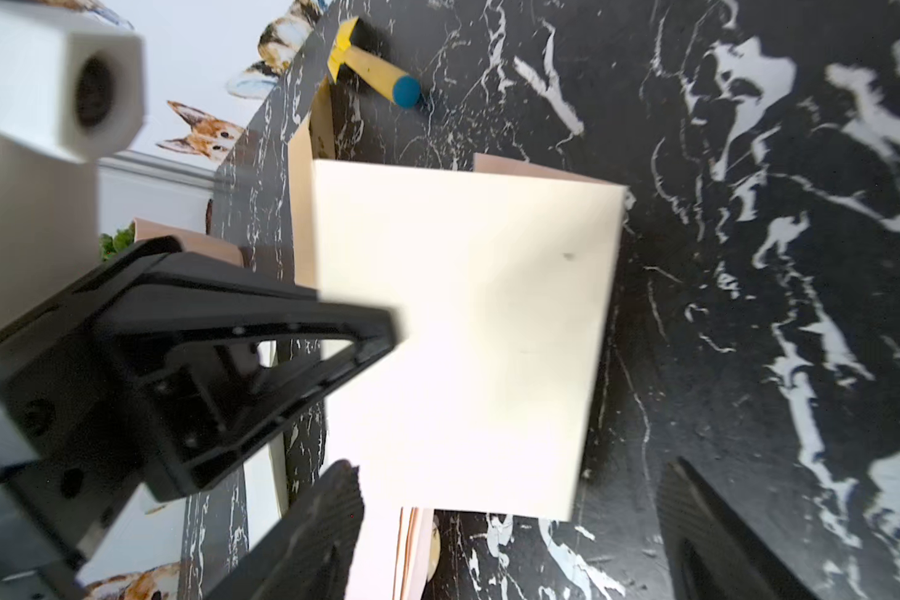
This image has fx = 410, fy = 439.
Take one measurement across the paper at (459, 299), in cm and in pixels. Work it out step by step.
Actual size ≈ 13.2 cm
Opposite edges: (443, 509), (469, 173)
Apparent size = √((469 - 443)² + (509 - 173)²) = 337 px
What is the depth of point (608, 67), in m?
0.22
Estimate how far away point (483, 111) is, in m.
0.28
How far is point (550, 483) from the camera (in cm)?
17.2
